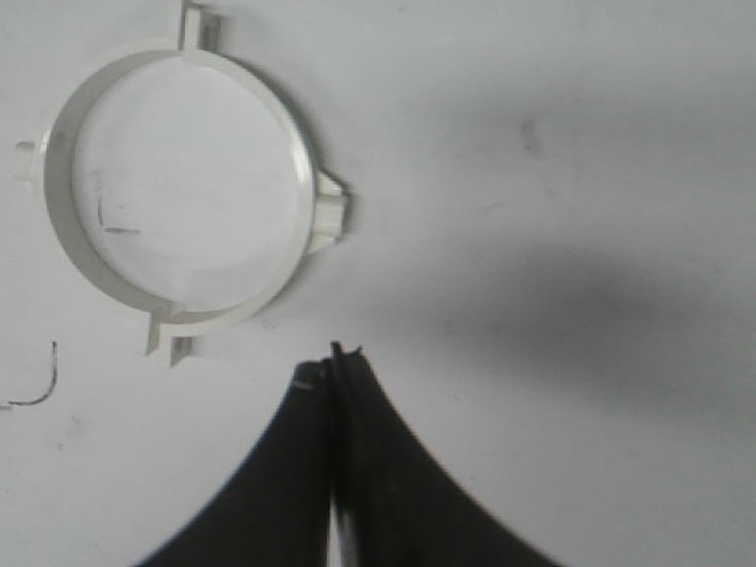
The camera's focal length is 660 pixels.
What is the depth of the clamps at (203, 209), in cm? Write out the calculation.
Actual span ≈ 12.0 cm
Endpoints: (91, 75), (277, 297)
Apparent span = √((277 − 91)² + (297 − 75)²) = 290 px
Distance = focal length × actual span / apparent span = 660 × 12.0 / 290 = 27.3 cm
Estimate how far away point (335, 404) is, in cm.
9.6
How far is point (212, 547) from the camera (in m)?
0.064
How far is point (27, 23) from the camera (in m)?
0.294
